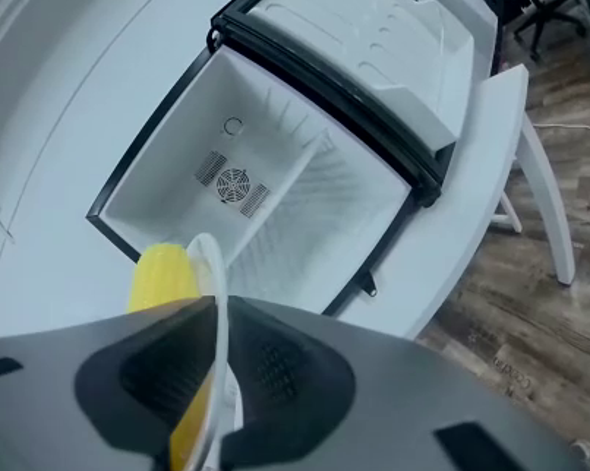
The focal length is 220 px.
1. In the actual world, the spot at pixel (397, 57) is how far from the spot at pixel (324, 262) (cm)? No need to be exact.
approximately 46 cm
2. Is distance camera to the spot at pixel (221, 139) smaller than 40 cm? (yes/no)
no
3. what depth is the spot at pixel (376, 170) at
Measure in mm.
approximately 483 mm
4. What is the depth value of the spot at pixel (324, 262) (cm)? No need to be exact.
approximately 54 cm
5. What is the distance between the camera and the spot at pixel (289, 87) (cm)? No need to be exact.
approximately 38 cm
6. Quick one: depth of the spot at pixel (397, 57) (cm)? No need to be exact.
approximately 36 cm
